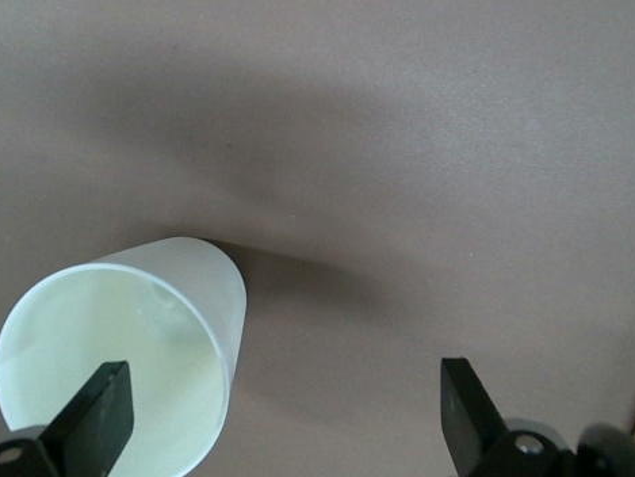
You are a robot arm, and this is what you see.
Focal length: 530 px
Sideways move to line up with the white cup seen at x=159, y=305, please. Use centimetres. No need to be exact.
left by 6 centimetres
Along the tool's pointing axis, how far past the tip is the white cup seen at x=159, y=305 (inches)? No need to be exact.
3 inches
